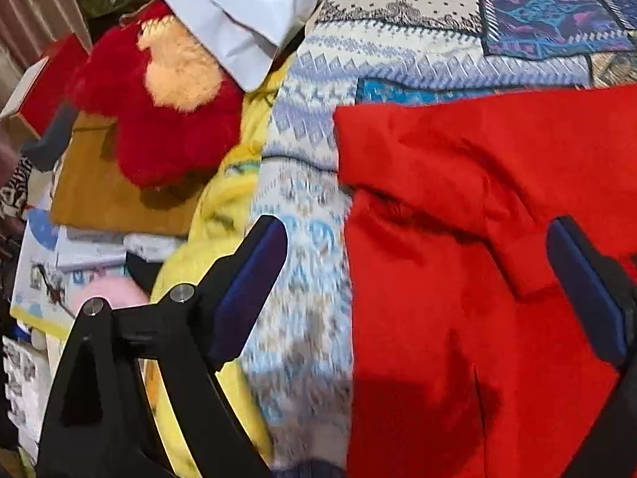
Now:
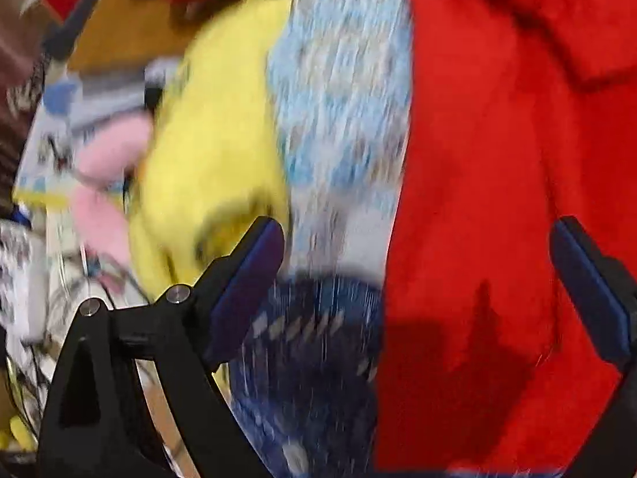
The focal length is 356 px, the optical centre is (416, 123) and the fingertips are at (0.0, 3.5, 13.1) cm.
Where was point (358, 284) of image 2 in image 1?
[327, 465]
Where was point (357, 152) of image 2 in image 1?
[315, 400]
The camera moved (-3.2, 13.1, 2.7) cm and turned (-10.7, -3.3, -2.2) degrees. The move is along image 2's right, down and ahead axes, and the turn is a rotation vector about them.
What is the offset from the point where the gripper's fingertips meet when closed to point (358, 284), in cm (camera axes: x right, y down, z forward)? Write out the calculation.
Same point in image 1: (327, 465)
Lens distortion: too large to triangulate
Depth by eye ≈ 18.3 cm
Right of the camera ≈ -3.2 cm
Down from the camera ≈ 9.0 cm
Offset = (right, down, depth) - fingertips = (-3.2, 9.0, 18.3) - (0.0, 3.5, 13.1) = (-3.2, 5.5, 5.2) cm
Would the fingertips close on that exact spot? no
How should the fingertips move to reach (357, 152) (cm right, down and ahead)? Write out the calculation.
Same point in image 1: (315, 400)
Lens distortion: too large to triangulate
Depth by eye ≈ 18.5 cm
Right of the camera = (x - centre x) · depth / focal length = (357 - 416) · 18.5 / 356 = -3.1 cm
Down from the camera = (y - centre y) · depth / focal length = (152 - 123) · 18.5 / 356 = 1.5 cm
Offset = (right, down, depth) - fingertips = (-3.1, 1.5, 18.5) - (0.0, 3.5, 13.1) = (-3.1, -2.0, 5.4) cm
Would the fingertips close on that exact spot? no
